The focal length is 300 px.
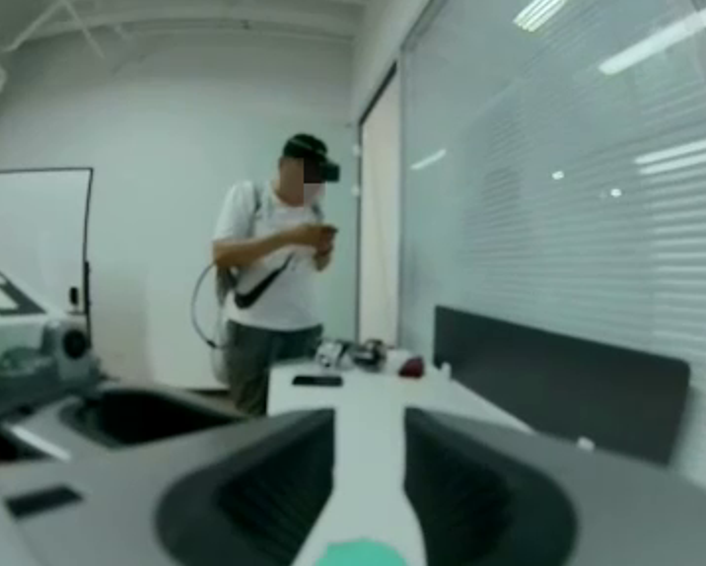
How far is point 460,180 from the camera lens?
96.0 centimetres

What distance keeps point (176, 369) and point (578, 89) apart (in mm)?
3027

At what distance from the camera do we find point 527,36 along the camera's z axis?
57.8 centimetres

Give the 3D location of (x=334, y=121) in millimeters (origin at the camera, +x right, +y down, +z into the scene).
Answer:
(-181, -1483, 2495)

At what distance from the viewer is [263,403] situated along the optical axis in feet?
3.849

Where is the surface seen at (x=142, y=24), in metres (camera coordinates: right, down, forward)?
(-2.078, -2.464, 1.936)

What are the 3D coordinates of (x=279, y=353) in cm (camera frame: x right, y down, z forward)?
(-30.0, 28.9, 117.6)

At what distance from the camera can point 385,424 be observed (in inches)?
27.89

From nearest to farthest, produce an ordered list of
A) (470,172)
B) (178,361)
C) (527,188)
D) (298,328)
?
(527,188)
(470,172)
(298,328)
(178,361)

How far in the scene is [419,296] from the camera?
1.285 metres

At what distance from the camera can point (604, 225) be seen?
466 mm

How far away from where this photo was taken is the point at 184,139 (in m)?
2.220

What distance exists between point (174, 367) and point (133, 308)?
0.622 meters

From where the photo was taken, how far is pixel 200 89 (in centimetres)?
220.8

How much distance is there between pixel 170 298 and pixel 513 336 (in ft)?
8.311

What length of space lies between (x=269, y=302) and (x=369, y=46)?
218.4cm

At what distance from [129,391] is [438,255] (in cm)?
108.8

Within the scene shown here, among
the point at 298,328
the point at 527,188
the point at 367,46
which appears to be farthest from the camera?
the point at 367,46

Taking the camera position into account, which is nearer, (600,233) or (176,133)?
(600,233)

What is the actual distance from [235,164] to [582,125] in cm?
248.4

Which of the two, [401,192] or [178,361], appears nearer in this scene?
[401,192]

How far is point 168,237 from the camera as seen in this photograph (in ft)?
7.422

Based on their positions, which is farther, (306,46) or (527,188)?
(306,46)
